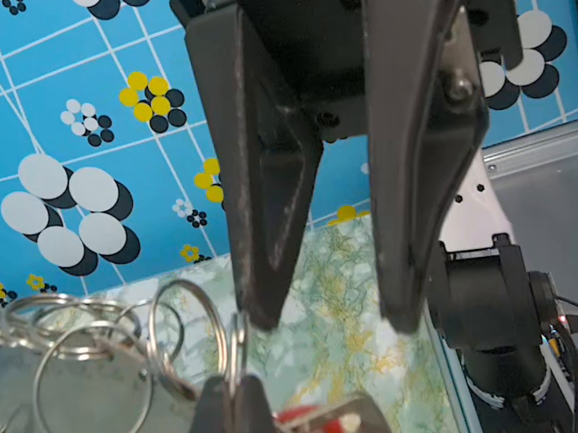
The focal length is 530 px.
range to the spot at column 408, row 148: 0.119m
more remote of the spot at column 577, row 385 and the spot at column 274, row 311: the spot at column 577, row 385
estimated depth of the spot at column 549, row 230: 0.637m
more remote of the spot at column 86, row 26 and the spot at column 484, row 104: the spot at column 86, row 26
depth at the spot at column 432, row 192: 0.141m
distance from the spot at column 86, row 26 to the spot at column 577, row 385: 0.631m
